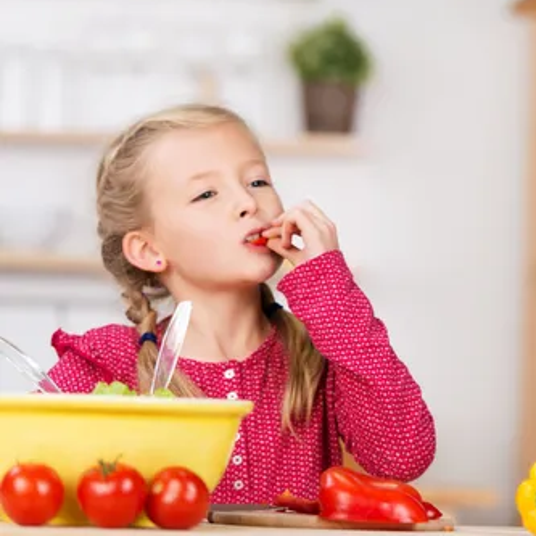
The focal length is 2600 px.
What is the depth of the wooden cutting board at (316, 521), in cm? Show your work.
Opposite edges: (208, 513), (453, 526)
Real size ≈ 22.5 cm
Size in pixels = √((453 − 208)² + (526 − 513)²) = 245 px
Depth = focal length × real size ÷ size in pixels = 2600 × 22.5 ÷ 245 = 238.8 cm
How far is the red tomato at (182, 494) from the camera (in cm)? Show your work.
Opposite edges: (146, 499), (210, 498)
Real size ≈ 5.5 cm
Size in pixels = √((210 − 146)² + (499 − 498)²) = 64 px
Depth = focal length × real size ÷ size in pixels = 2600 × 5.5 ÷ 64 = 223.4 cm
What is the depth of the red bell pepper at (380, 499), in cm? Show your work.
Opposite edges: (318, 493), (424, 502)
Real size ≈ 9.9 cm
Size in pixels = √((424 − 318)² + (502 − 493)²) = 106 px
Depth = focal length × real size ÷ size in pixels = 2600 × 9.9 ÷ 106 = 242.8 cm
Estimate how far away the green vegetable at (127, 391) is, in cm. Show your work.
Opposite edges: (92, 390), (174, 394)
Real size ≈ 7.5 cm
Size in pixels = √((174 − 92)² + (394 − 390)²) = 82 px
Depth = focal length × real size ÷ size in pixels = 2600 × 7.5 ÷ 82 = 237.8 cm
